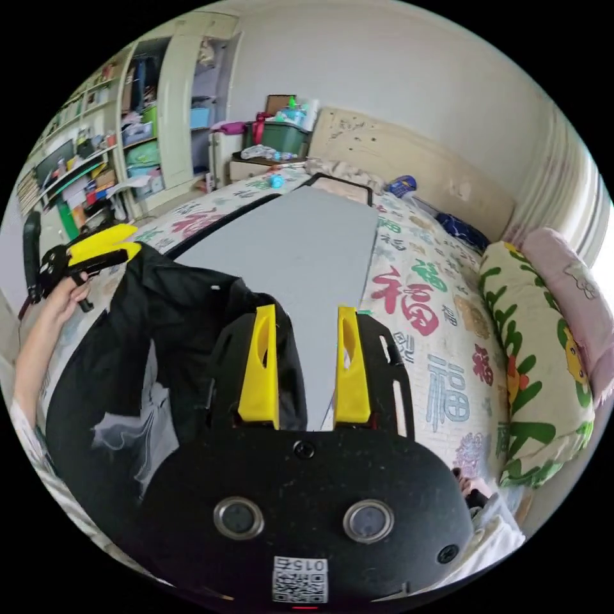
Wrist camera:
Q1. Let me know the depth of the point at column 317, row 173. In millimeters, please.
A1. approximately 1609 mm

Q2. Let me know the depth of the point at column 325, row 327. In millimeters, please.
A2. approximately 484 mm

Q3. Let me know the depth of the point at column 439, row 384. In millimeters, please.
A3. approximately 436 mm

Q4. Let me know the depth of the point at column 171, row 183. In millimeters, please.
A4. approximately 2152 mm

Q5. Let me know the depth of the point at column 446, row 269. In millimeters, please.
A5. approximately 905 mm

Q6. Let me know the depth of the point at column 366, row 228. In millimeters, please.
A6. approximately 949 mm

